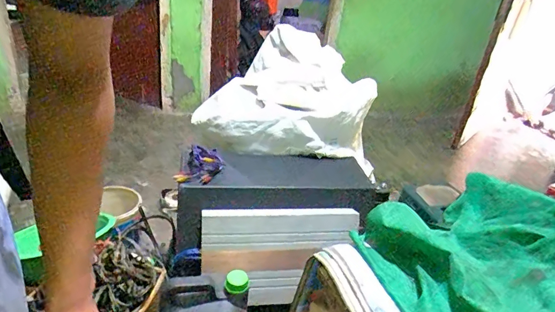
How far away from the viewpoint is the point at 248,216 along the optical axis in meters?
0.998

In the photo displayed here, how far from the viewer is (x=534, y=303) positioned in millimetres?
372

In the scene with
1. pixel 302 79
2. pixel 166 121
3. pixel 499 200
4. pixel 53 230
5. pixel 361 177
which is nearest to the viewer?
pixel 53 230

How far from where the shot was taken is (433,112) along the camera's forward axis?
2.131 metres

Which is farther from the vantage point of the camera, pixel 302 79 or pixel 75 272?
pixel 302 79

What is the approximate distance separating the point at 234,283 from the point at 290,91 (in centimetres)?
64.7

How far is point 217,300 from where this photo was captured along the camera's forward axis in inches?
32.12

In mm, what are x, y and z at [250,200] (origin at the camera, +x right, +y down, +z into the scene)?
(-70, 114, 1016)

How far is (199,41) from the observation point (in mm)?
2064

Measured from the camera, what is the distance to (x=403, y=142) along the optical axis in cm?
228.0

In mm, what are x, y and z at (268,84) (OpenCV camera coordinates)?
(-30, -240, 1326)

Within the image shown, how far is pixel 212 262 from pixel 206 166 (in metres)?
0.240

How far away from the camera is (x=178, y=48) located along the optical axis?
206.9cm

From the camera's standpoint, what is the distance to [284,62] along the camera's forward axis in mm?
1311

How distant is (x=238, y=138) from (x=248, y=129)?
0.043 metres

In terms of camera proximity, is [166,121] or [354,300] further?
[166,121]

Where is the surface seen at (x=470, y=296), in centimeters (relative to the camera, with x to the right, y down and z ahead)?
(19.0, 13.8, 38.8)

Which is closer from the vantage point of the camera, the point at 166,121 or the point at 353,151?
the point at 353,151

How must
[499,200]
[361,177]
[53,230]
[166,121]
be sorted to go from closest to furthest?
[53,230] → [499,200] → [361,177] → [166,121]

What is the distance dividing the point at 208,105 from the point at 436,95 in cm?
136.7

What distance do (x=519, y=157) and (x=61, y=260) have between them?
2492mm

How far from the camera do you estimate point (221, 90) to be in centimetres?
131.0

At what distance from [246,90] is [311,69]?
21.7 cm
